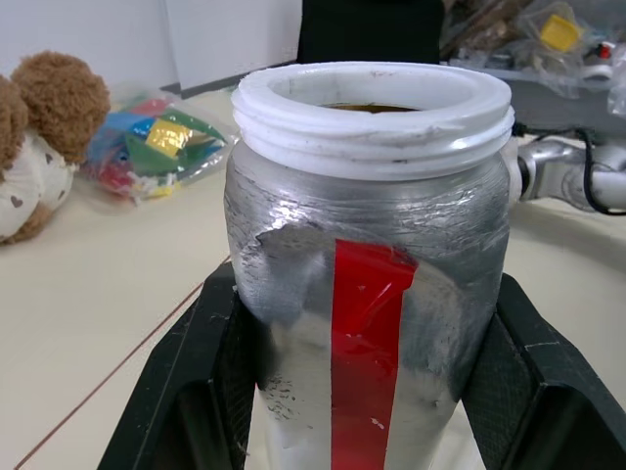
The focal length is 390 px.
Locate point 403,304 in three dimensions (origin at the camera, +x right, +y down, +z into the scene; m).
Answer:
(0.014, 0.010, 0.058)

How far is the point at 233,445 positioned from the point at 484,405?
46mm

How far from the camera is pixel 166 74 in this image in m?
0.776

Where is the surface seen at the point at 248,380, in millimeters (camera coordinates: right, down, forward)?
(-13, 28, 76)

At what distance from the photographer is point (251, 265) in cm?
6.4

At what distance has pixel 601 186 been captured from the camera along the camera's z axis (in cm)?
34.6

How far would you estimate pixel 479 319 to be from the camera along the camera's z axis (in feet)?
0.215

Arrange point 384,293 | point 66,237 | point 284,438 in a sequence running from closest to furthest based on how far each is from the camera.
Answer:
1. point 384,293
2. point 284,438
3. point 66,237

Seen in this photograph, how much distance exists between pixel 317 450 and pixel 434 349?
0.113ft

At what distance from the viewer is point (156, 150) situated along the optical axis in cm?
42.1

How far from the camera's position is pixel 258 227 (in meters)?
0.062

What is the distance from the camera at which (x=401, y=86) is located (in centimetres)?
7.4

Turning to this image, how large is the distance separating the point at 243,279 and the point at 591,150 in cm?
39.7

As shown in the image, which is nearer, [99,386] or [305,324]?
[305,324]

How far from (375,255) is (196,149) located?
429 millimetres

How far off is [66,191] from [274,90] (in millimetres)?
357

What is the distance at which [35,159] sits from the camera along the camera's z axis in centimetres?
30.8

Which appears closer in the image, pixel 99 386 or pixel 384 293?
pixel 384 293

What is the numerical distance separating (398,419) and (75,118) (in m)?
0.351

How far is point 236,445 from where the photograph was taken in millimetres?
70

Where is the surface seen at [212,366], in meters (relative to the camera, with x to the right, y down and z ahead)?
(-0.015, 0.020, 0.060)

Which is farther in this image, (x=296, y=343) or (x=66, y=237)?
(x=66, y=237)

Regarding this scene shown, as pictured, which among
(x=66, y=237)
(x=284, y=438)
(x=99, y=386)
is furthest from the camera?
(x=66, y=237)
